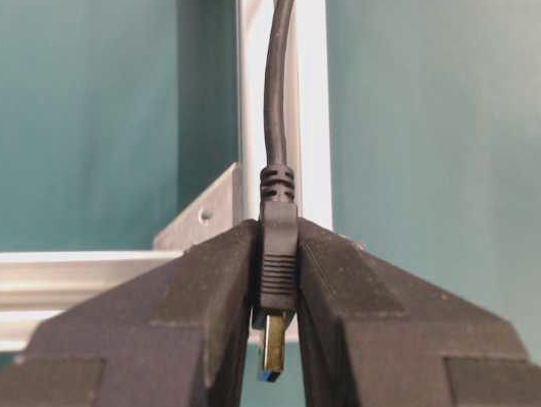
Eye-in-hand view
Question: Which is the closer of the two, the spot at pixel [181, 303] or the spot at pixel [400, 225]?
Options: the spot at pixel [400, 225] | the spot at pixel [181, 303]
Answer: the spot at pixel [181, 303]

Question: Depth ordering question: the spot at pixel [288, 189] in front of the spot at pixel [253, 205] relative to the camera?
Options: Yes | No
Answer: Yes

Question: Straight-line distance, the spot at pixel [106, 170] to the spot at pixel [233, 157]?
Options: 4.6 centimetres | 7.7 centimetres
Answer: 4.6 centimetres

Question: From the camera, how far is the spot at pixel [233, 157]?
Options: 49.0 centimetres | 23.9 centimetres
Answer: 23.9 centimetres

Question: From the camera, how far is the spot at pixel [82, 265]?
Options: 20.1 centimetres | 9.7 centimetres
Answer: 20.1 centimetres

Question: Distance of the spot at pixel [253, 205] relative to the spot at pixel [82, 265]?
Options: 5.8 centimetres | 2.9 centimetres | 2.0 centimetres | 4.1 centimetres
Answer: 5.8 centimetres

